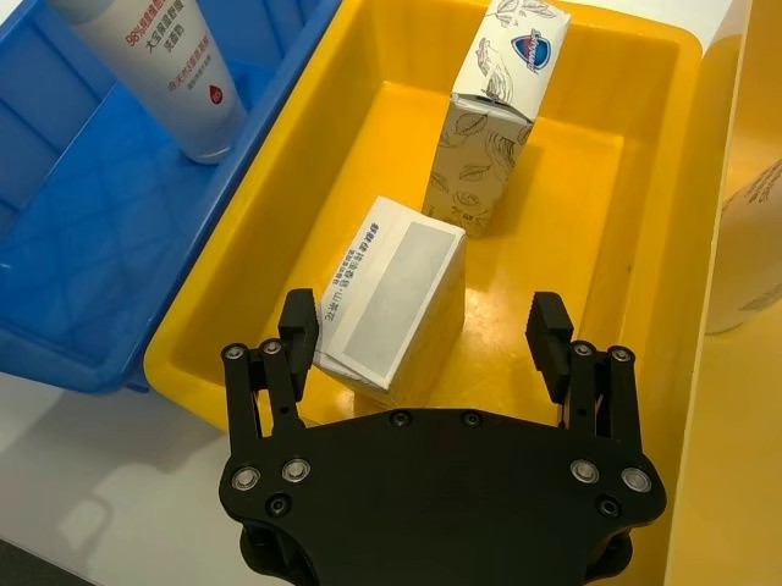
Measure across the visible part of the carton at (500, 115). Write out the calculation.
Physical span ≈ 3.1 cm
Edge pixels: (451, 96), (531, 128)
Span in the image = √((531 − 451)² + (128 − 96)²) = 86 px
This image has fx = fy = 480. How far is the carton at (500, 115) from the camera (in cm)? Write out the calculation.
Distance = focal length × physical span ÷ span in the image = 480 × 3.1 ÷ 86 = 17.3 cm
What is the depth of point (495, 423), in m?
0.119
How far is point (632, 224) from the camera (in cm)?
21.5
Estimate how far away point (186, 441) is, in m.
0.230
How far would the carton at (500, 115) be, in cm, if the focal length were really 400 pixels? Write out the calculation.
Distance = focal length × physical span ÷ span in the image = 400 × 3.1 ÷ 86 = 14.4 cm
